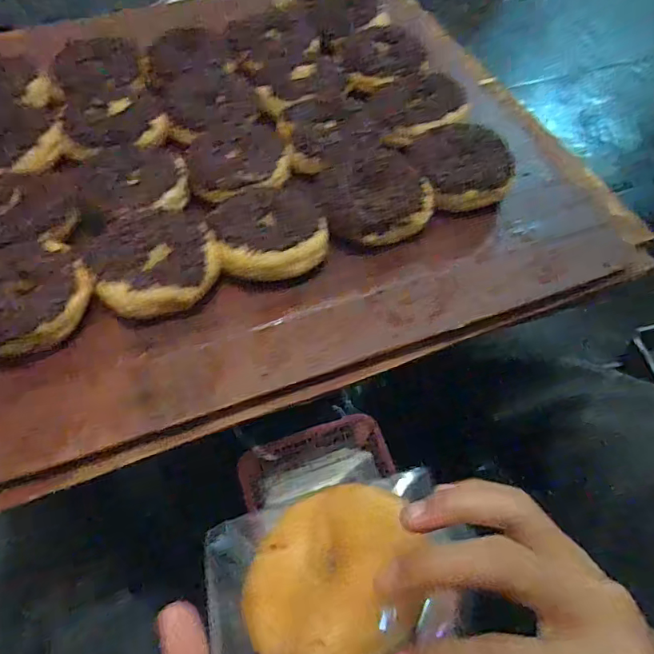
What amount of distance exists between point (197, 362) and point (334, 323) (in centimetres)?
10.4

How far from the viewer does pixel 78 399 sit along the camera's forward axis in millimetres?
350

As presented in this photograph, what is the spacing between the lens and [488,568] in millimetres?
180

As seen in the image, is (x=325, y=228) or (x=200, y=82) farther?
(x=200, y=82)

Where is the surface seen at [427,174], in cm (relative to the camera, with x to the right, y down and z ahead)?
(8.5, -12.9, 42.6)

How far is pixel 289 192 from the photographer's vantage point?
41.8 cm

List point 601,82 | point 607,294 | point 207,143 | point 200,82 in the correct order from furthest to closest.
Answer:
point 601,82 → point 607,294 → point 200,82 → point 207,143

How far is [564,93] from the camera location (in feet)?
4.25

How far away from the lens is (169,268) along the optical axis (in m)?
0.37

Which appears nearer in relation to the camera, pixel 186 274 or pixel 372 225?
pixel 186 274

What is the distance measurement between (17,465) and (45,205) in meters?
0.21

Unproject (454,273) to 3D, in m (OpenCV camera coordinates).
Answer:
(0.103, -0.043, 0.406)

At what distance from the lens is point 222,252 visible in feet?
1.24

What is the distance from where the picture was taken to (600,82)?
1.23 m

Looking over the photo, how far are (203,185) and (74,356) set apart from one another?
17.4cm

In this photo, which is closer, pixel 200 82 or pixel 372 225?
pixel 372 225

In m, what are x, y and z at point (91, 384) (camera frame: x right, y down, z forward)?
(-0.167, 0.041, 0.356)

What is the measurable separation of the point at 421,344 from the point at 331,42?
374 millimetres

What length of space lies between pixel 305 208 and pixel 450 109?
0.18m

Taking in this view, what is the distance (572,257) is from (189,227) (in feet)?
1.03

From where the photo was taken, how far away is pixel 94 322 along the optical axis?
1.236 feet

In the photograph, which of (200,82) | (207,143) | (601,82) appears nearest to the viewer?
(207,143)

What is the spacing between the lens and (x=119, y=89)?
0.50m
